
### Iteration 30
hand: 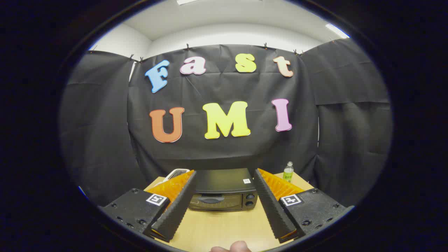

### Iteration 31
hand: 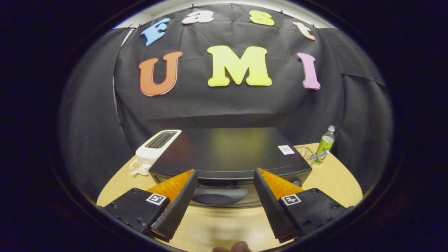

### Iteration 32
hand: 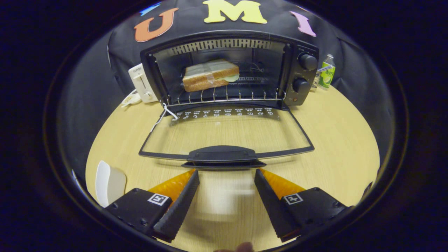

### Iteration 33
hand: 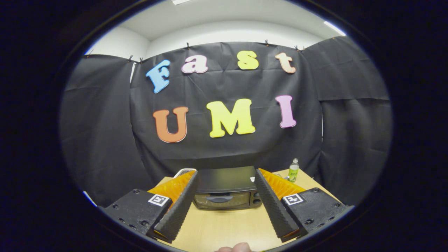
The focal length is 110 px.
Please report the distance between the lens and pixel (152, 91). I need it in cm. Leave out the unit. 79.2
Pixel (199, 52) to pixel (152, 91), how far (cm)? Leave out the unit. 59.0
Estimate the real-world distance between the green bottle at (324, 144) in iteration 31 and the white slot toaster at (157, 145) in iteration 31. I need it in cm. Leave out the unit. 57.4
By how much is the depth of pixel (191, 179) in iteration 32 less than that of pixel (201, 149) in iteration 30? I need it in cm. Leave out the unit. 67.0
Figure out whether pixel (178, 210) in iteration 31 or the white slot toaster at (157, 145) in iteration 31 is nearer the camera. pixel (178, 210) in iteration 31
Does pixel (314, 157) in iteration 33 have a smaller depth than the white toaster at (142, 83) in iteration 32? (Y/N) N.
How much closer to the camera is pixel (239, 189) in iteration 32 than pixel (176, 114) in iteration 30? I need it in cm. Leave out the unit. 67.6
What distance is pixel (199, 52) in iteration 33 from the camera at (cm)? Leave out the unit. 80.2
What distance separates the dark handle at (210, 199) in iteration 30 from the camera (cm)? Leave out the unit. 33.0
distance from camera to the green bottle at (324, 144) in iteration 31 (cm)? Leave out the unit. 30.6
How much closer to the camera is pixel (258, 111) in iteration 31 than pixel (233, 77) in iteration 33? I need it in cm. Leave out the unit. 29.1
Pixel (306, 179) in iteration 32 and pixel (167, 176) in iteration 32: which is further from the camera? pixel (167, 176) in iteration 32
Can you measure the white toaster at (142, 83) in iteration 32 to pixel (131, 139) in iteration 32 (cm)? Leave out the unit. 17.9
